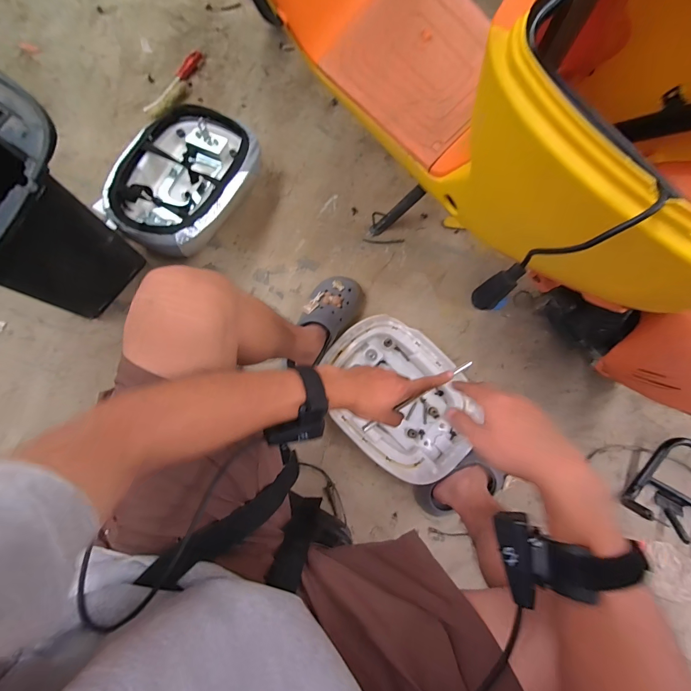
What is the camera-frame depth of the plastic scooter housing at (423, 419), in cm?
72.9
